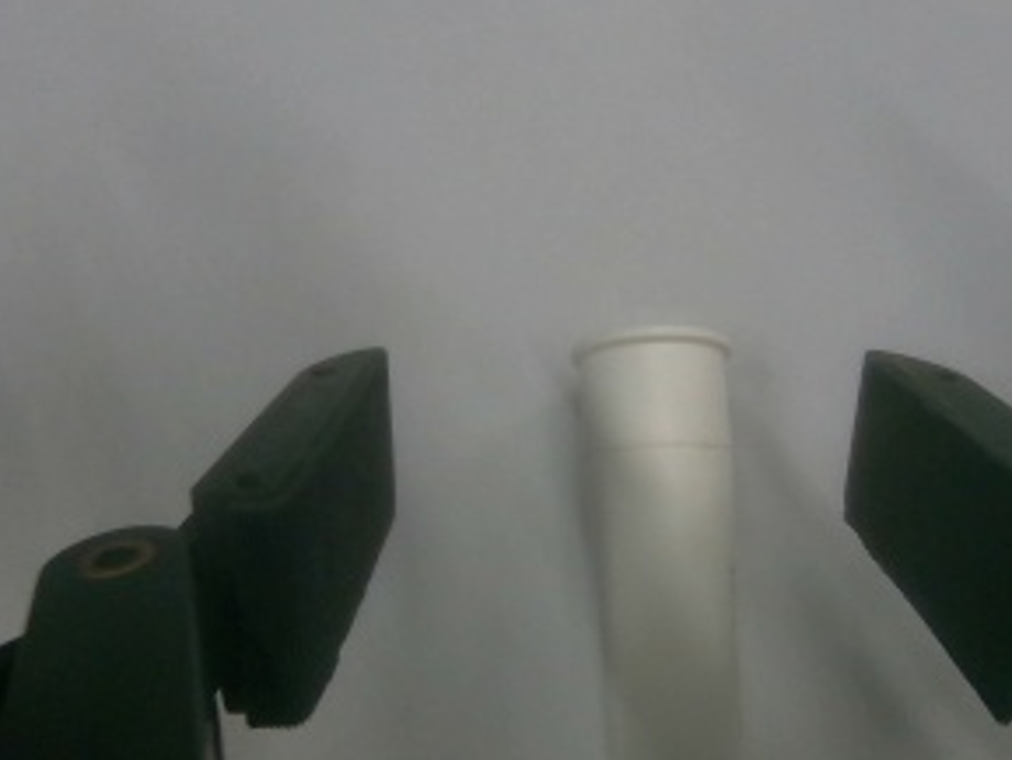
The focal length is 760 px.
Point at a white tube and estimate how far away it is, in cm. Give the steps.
Position in the image: (663, 506)
Edges: (594, 552), (734, 545)
Apparent size = √((734 − 594)² + (552 − 545)²) = 140 px
Real size ≈ 2.1 cm
Distance from the camera = focal length × real size ÷ apparent size = 760 × 2.1 ÷ 140 = 11.4 cm
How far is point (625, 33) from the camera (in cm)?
16.4
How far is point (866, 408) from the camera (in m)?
0.10
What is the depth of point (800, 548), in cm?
12.8
